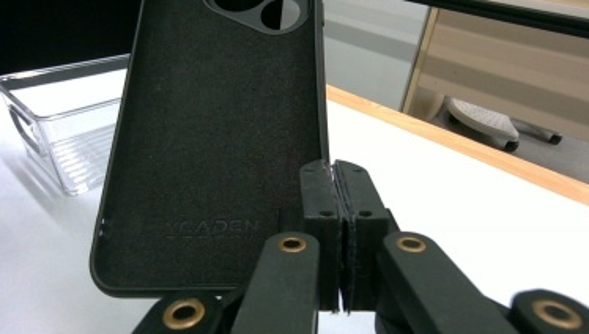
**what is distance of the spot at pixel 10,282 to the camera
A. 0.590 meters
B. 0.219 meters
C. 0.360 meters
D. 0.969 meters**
B.

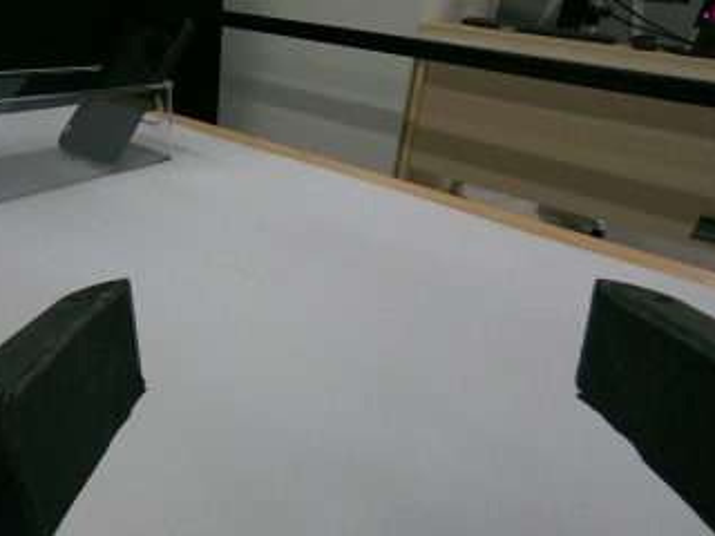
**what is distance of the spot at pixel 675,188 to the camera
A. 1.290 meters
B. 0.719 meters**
A.

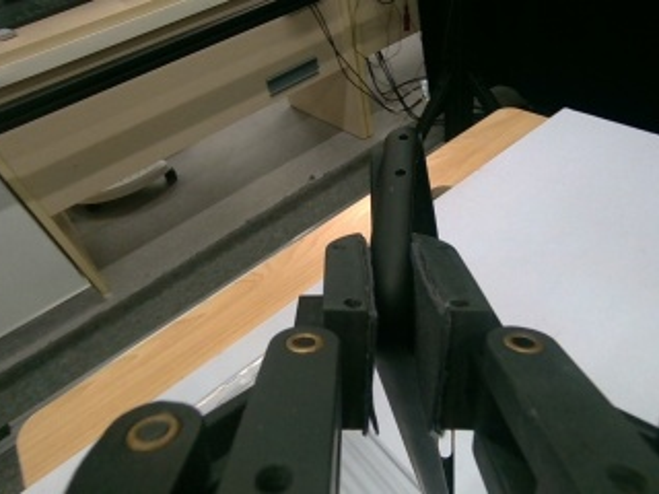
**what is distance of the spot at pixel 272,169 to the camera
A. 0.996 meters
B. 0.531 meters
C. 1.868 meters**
C.

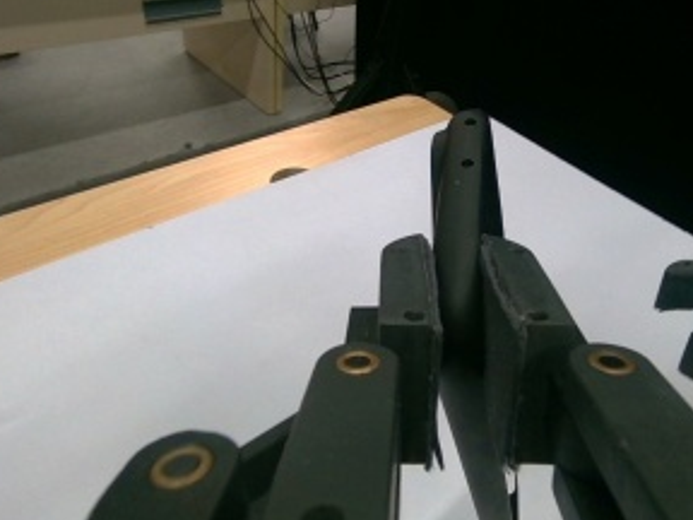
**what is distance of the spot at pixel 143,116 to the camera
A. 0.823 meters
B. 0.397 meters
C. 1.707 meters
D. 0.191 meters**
C.

